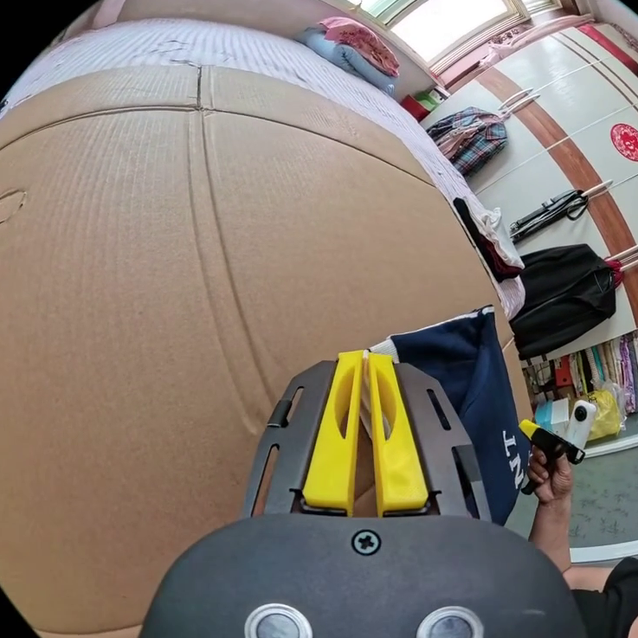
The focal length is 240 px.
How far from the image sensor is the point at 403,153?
751 millimetres

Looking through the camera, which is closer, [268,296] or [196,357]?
[196,357]

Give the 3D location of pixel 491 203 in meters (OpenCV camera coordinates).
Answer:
(1.580, -1.187, 1.831)

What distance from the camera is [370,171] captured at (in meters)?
0.49

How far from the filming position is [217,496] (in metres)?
0.14

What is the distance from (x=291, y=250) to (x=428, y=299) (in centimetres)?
24.9

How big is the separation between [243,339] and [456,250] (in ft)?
2.03

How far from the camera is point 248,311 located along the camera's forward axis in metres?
0.22

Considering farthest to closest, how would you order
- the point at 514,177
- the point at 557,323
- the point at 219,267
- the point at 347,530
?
the point at 514,177
the point at 557,323
the point at 219,267
the point at 347,530

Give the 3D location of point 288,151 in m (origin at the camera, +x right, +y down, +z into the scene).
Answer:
(-0.060, -0.281, 0.362)

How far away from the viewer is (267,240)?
0.26 m

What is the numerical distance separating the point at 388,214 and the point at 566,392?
2.66 metres

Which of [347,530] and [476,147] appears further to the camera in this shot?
[476,147]

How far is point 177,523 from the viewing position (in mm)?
117

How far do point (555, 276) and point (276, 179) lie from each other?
2182mm

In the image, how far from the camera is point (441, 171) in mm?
1072

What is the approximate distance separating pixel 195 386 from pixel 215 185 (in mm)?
224

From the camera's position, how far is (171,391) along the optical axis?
0.521ft

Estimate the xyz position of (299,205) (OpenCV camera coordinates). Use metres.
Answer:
(-0.029, -0.152, 0.313)

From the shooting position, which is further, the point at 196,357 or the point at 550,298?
the point at 550,298

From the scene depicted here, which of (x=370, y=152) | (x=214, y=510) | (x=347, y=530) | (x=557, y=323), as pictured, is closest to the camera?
(x=347, y=530)

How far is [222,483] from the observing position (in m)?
0.15

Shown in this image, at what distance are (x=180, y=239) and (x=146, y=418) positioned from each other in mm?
157
